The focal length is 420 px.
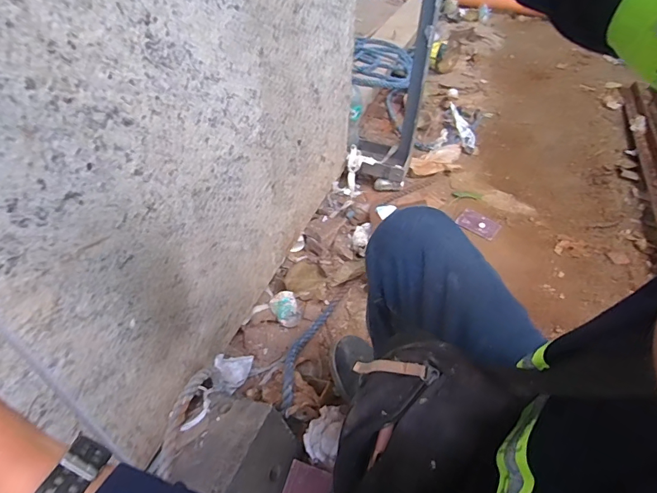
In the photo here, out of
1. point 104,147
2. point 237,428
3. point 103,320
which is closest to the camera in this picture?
point 104,147

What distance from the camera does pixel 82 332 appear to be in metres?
0.486

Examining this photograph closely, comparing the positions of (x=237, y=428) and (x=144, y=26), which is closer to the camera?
(x=144, y=26)

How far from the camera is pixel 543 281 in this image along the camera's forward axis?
115.3 centimetres

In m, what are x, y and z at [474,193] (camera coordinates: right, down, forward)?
(0.511, -0.185, 1.458)

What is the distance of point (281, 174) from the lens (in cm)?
90.8

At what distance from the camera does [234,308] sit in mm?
871

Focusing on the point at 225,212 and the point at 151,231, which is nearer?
the point at 151,231

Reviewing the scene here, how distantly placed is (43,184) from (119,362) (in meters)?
0.279

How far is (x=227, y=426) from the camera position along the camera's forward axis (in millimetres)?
727

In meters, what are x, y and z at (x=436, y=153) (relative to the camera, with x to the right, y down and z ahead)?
(0.407, -0.350, 1.561)

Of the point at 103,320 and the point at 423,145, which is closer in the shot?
the point at 103,320

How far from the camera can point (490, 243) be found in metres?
1.257

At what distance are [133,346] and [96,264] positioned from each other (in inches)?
6.27

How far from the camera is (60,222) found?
419mm

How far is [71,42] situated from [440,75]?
6.539 ft

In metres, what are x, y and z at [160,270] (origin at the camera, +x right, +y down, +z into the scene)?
(-0.241, 0.034, 0.593)

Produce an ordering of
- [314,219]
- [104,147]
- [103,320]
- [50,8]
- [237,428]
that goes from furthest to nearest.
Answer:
[314,219]
[237,428]
[103,320]
[104,147]
[50,8]

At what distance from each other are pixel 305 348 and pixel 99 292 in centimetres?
51.2

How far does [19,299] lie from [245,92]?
0.440 meters

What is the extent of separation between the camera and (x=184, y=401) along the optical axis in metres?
0.650

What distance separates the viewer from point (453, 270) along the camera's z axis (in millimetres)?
502

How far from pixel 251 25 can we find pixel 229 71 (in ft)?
0.278
